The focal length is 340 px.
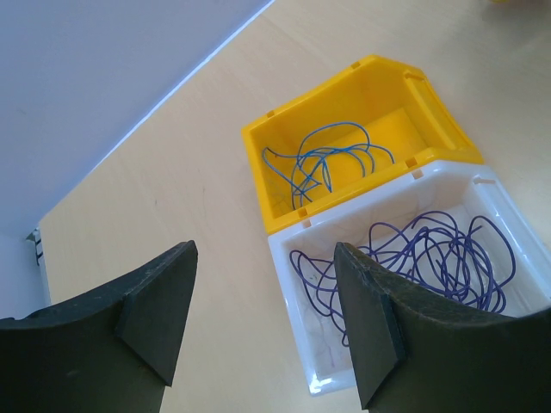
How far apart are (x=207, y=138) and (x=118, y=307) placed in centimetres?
40.4

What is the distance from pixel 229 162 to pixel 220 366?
237 mm

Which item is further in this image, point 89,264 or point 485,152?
point 89,264

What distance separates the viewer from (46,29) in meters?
0.41

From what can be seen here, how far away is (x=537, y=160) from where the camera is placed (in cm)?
27.8

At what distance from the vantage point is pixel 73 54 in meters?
0.44

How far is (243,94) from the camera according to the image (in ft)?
1.52

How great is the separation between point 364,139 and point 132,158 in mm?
358

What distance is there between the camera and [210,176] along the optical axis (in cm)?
43.3

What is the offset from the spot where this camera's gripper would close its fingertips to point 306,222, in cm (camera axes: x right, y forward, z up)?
(2.8, 11.4, 0.8)

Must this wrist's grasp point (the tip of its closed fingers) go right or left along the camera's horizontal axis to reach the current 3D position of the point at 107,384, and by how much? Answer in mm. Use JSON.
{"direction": "left", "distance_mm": 31}

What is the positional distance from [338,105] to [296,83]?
12.4cm

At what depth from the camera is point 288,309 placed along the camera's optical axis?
24.5 cm

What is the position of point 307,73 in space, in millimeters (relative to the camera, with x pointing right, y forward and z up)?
(38, 425, 174)

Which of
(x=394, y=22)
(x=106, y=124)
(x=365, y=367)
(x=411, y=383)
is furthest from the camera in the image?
(x=106, y=124)

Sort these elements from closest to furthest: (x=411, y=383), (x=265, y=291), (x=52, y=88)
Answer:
(x=411, y=383), (x=265, y=291), (x=52, y=88)

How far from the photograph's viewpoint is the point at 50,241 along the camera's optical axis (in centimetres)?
53.8

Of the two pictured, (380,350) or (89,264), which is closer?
(380,350)

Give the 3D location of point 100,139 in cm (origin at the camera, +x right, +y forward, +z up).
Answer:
(-28.5, 53.7, 11.5)

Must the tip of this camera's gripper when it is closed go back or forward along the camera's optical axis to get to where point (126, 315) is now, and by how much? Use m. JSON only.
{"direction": "back", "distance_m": 0.068}

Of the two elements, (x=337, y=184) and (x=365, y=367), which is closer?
(x=365, y=367)

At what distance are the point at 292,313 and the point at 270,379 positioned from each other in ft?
0.35

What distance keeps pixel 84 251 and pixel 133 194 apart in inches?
4.40

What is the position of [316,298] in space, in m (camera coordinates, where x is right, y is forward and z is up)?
(0.032, 0.278, -0.072)

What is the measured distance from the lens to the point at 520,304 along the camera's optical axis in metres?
0.24

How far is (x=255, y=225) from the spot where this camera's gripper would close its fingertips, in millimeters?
228

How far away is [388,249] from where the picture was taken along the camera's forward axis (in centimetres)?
29.7
